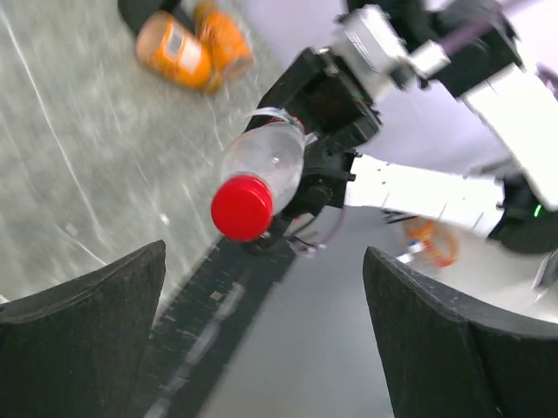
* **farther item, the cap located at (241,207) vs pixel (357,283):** pixel (357,283)
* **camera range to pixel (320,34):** 66.3 centimeters
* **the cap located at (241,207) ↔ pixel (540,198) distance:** 37.0 centimeters
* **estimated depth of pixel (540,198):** 37.5 centimeters
